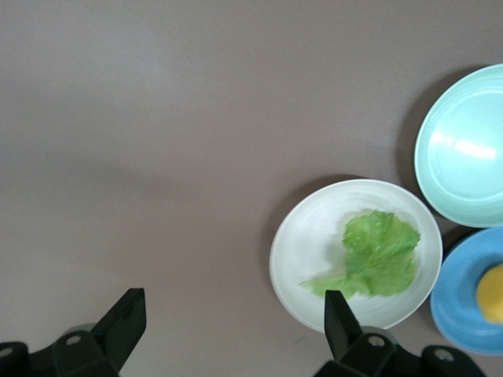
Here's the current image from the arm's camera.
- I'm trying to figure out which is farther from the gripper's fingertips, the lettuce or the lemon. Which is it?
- The lemon
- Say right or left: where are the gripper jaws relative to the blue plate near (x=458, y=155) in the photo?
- Left
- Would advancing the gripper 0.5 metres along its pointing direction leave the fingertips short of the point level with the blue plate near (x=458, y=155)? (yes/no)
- No
